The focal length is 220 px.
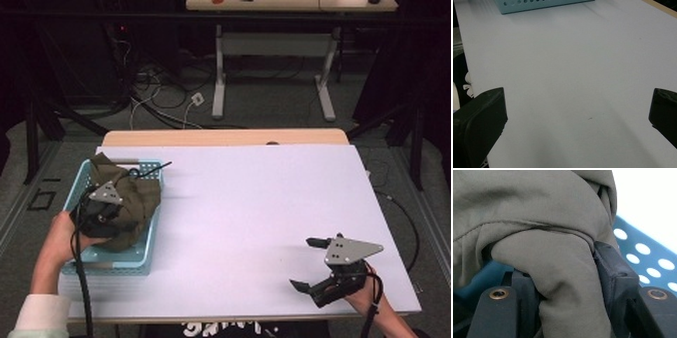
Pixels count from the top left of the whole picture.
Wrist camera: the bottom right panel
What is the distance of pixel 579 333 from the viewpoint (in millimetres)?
75

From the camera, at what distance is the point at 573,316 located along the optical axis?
0.251 feet

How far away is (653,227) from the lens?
0.210 metres

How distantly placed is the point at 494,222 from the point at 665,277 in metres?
0.106

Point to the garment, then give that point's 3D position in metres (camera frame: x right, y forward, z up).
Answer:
(565, 287), at (0.000, 0.080, -0.012)

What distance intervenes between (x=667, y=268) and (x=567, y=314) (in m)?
0.080

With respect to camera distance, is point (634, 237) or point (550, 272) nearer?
point (550, 272)

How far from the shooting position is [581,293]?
7.9 centimetres

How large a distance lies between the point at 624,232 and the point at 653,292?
5.0 cm

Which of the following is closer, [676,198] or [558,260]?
[558,260]

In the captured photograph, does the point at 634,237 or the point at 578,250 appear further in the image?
the point at 634,237

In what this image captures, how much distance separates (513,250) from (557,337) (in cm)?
3.7

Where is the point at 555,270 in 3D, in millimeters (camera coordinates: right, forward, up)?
(-4, 81, -6)

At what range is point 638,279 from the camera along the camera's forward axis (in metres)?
0.081

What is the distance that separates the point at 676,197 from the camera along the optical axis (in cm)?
22.0

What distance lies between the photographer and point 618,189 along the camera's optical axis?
22.1 cm

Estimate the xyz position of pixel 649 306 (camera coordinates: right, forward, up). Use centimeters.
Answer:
(2.6, 7.1, -1.6)

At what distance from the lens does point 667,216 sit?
21.3 centimetres
